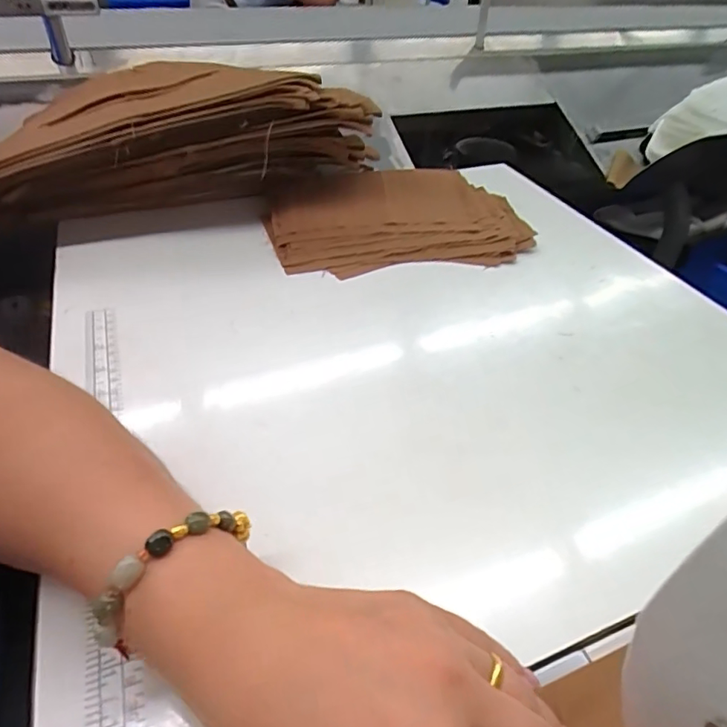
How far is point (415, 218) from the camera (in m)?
0.516
